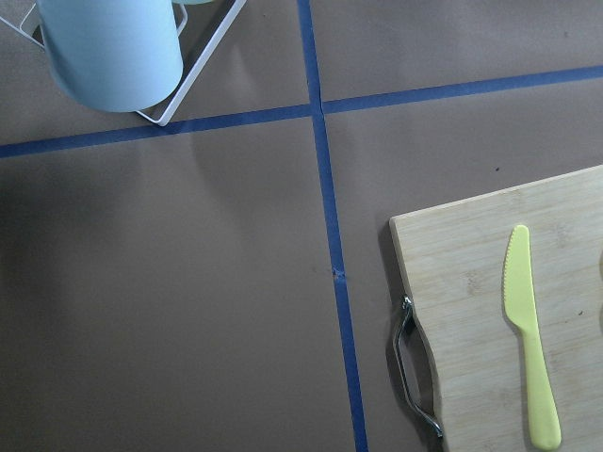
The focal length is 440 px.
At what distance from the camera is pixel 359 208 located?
344 millimetres

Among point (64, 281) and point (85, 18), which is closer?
point (85, 18)

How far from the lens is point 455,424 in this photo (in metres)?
0.34

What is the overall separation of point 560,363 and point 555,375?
1.0cm

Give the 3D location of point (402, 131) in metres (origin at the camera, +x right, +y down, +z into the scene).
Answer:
(0.079, -0.077, 0.345)

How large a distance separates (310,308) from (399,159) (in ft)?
0.45

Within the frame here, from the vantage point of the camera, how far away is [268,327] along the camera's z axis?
1.126 feet

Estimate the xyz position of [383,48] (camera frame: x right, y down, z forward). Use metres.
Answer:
(0.064, -0.141, 0.344)

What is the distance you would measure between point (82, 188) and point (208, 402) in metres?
0.19

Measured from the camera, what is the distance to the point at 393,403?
1.133ft

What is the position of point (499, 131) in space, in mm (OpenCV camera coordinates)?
(156, -77, 345)

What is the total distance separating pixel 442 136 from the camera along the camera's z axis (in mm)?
345

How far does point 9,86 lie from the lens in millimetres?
337

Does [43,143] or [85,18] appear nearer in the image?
[85,18]

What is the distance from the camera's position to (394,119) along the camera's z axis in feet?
1.13

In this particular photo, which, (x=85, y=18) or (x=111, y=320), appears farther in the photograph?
(x=111, y=320)

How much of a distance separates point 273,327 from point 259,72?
0.656 ft

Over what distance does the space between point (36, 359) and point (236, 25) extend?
302mm

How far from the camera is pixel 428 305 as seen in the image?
1.091 feet

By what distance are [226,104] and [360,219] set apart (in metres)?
0.14

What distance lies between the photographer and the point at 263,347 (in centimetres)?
34.3
